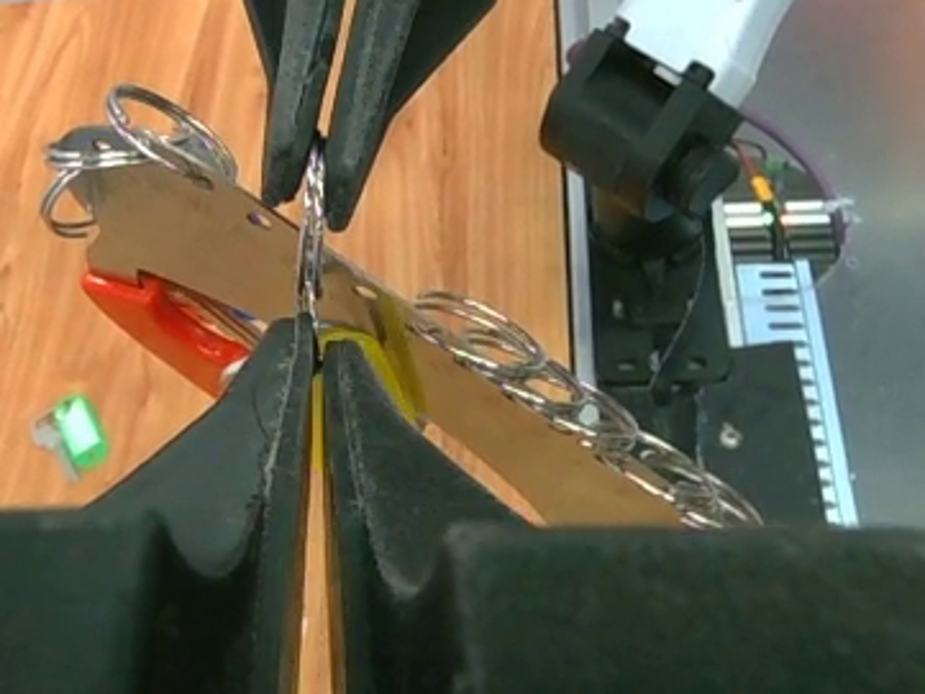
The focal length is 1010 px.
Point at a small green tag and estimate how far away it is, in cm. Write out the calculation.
Position in the image: (78, 423)
Opposite edges: (66, 398), (94, 464)
Span in pixels = √((94 − 66)² + (464 − 398)²) = 72 px
Physical span ≈ 4.4 cm
Distance = focal length × physical span / span in pixels = 1010 × 4.4 / 72 = 61.7 cm
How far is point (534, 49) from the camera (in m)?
0.690
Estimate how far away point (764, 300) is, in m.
0.555
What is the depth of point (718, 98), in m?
0.459
